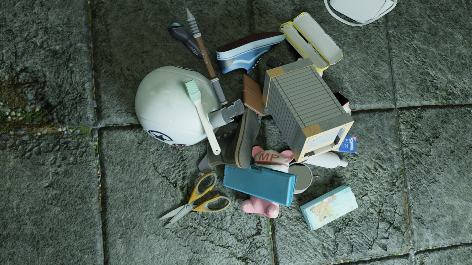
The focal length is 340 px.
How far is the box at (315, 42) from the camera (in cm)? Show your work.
Edges: (294, 18), (335, 64)
Real size parallel to the image plane ≈ 19.9 cm
Apparent size = sqrt((335 - 294)^2 + (64 - 18)^2) = 62 px
Distance from the camera = focal length * real size / apparent size = 340 * 19.9 / 62 = 109.1 cm
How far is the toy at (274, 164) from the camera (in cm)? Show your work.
Edges: (272, 149), (260, 213)
Real size parallel to the image plane ≈ 19.9 cm
Apparent size = sqrt((272 - 260)^2 + (213 - 149)^2) = 65 px
Distance from the camera = focal length * real size / apparent size = 340 * 19.9 / 65 = 104.1 cm
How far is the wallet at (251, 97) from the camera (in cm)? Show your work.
Edges: (243, 74), (262, 115)
Real size parallel to the image plane ≈ 14.0 cm
Apparent size = sqrt((262 - 243)^2 + (115 - 74)^2) = 45 px
Distance from the camera = focal length * real size / apparent size = 340 * 14.0 / 45 = 105.8 cm
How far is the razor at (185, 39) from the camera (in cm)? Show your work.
Edges: (167, 28), (202, 56)
Real size parallel to the image plane ≈ 13.6 cm
Apparent size = sqrt((202 - 167)^2 + (56 - 28)^2) = 45 px
Distance from the camera = focal length * real size / apparent size = 340 * 13.6 / 45 = 102.8 cm
